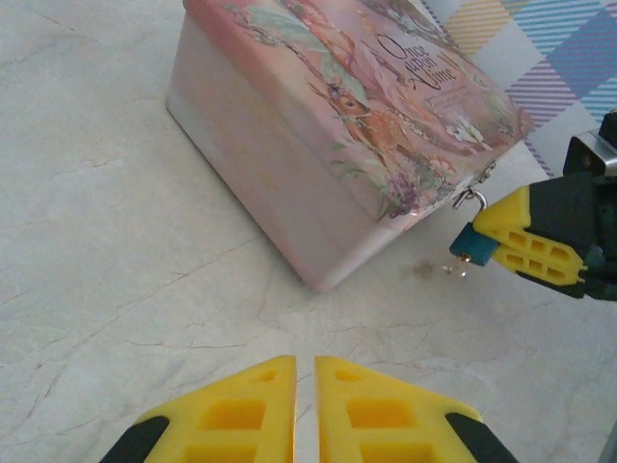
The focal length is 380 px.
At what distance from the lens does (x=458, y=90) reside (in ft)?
0.94

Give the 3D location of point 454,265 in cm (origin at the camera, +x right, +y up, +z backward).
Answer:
(13.6, -3.0, -33.9)

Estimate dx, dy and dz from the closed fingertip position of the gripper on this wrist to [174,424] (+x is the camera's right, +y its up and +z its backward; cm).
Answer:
(-2.2, 0.4, 3.2)

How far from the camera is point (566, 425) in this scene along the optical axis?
1.020 ft

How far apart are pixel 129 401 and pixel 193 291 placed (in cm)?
6.1

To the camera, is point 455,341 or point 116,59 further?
point 455,341

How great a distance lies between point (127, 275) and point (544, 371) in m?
0.35

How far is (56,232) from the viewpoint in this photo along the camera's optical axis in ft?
0.61

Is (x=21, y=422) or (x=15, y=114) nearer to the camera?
(x=21, y=422)

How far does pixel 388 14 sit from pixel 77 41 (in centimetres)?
23.4

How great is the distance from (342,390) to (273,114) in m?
0.16

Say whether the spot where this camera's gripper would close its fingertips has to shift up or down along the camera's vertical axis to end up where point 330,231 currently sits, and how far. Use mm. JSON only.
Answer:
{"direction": "up", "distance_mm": 36}

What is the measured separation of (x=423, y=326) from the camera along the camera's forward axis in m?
0.28

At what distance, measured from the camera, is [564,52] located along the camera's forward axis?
0.58m

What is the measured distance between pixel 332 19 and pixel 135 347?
233mm

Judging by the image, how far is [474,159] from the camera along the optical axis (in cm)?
23.4

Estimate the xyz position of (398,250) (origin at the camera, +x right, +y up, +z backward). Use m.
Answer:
(0.078, -0.014, -0.310)

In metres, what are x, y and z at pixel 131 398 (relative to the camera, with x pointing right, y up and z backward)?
(-0.078, -0.075, -0.170)

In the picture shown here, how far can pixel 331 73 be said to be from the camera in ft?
0.70

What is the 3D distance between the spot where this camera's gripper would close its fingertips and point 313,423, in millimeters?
133

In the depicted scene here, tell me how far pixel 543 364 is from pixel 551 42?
0.52m

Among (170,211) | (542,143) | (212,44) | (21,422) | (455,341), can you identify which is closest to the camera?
(21,422)

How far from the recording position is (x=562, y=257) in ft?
0.72

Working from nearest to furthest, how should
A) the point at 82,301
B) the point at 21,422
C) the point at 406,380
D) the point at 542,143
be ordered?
the point at 21,422 → the point at 82,301 → the point at 406,380 → the point at 542,143

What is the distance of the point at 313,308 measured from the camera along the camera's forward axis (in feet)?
0.79

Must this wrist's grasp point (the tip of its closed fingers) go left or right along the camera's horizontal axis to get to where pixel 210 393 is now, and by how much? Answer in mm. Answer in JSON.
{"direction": "left", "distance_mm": 18}

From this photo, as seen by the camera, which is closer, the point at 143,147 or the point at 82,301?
the point at 82,301
